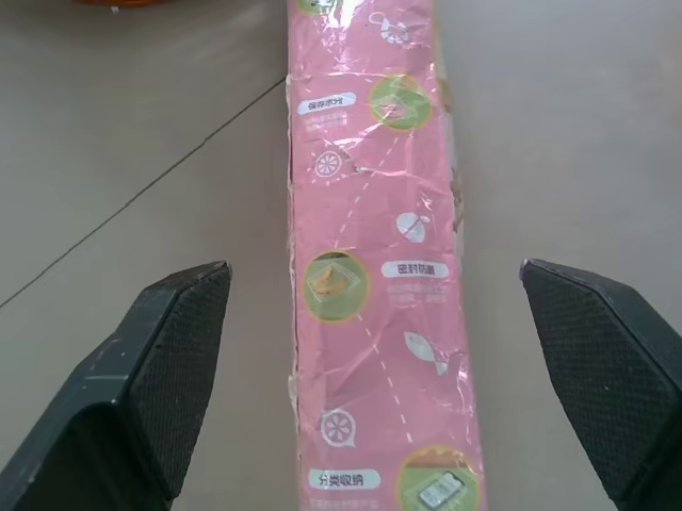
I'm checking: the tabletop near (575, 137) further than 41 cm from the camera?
No
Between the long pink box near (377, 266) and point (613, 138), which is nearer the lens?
The long pink box near (377, 266)
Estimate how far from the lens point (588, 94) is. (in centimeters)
Approx. 20.5 cm
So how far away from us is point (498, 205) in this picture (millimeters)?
Approx. 189 mm
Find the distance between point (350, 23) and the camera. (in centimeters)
Approx. 15.8 cm
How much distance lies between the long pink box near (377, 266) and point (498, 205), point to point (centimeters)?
Approx. 8.8 cm
